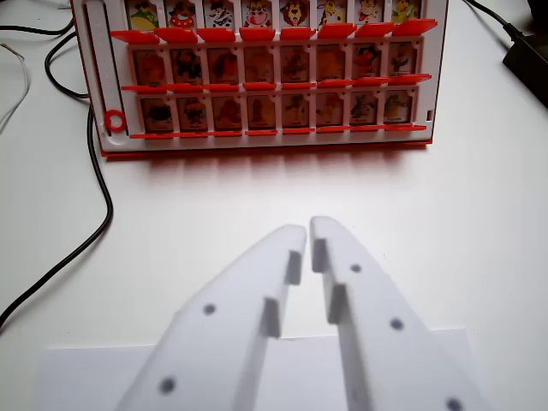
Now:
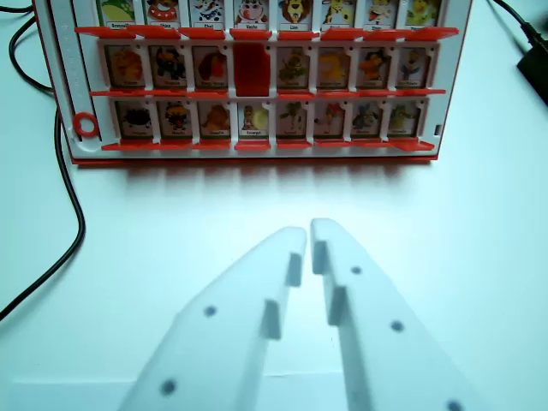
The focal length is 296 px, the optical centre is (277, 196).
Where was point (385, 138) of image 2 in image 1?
[382, 124]
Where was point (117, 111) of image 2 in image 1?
[142, 108]
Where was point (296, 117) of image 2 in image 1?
[300, 109]
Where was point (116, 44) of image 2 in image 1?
[143, 48]
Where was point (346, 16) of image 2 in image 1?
[339, 18]
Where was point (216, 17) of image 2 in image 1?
[227, 23]
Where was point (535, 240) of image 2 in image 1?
[531, 211]
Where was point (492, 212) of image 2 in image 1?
[487, 188]
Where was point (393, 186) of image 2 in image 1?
[392, 170]
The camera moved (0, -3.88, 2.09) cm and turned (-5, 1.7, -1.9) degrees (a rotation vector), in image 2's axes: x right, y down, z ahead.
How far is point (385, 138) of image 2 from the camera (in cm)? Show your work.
Same point in image 1: (382, 124)
Lens distortion: small
Without the rotation = (382, 124) rotated by (5, -1.7, 1.9) degrees = (377, 100)
Disparity in y = 100 - 138 = -38 px
Pixels from centre = 100 - 196 = -96 px
Depth = (focal length * move down - pixels from centre * move ahead) / disparity = (296 * (-3.88) - (-96) * 2.09) / (-38) = (-1148.48 - (-200.64)) / (-38) = -947.84 / (-38) = 24.9 cm
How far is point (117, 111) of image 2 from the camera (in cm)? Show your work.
Same point in image 1: (142, 108)
Lens distortion: small
Without the rotation = (142, 108) rotated by (5, -1.7, 1.9) degrees = (130, 73)
Disparity in y = 73 - 111 = -38 px
Pixels from centre = 73 - 196 = -123 px
Depth = (focal length * move down - pixels from centre * move ahead) / disparity = (296 * (-3.88) - (-123) * 2.09) / (-38) = (-1148.48 - (-257.07)) / (-38) = -891.41 / (-38) = 23.5 cm
